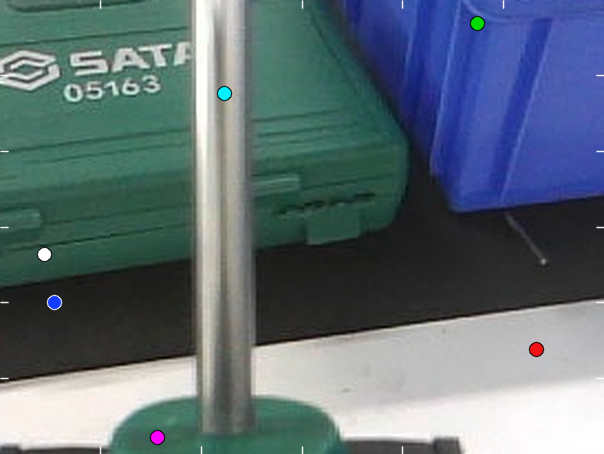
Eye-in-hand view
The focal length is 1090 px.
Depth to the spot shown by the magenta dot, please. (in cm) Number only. 11.0
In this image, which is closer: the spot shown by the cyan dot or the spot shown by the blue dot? spot shown by the cyan dot
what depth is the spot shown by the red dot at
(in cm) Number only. 70.1
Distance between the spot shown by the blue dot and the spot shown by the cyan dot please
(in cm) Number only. 56.8
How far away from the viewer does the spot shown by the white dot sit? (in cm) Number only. 63.6
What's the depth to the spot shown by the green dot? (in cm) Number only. 64.7
